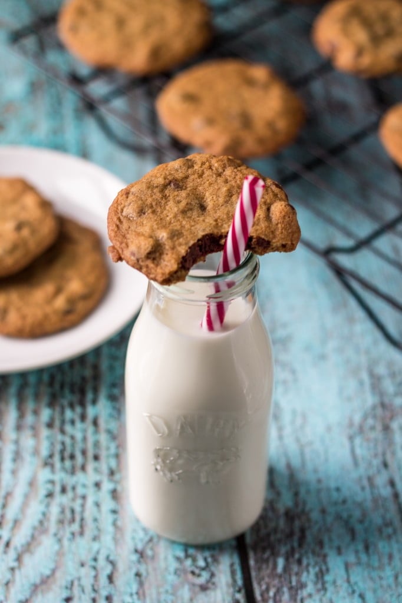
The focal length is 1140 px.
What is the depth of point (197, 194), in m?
0.480
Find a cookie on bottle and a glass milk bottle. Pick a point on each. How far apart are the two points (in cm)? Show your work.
Cookie on bottle: at (193, 216), depth ~ 47.1 cm
Glass milk bottle: at (198, 407), depth ~ 51.9 cm
Gap in the image plane ~ 8.4 cm
Depth gap = 51.9 - 47.1 = 4.8 cm
Straight-line distance = sqrt(gap in the image plane**2 + depth gap**2) = sqrt(8.4**2 + 4.8**2) = 9.7 cm
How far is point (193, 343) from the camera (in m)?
0.504
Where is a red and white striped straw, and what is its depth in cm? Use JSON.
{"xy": [234, 246], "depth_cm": 45.6}
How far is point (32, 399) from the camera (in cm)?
66.0
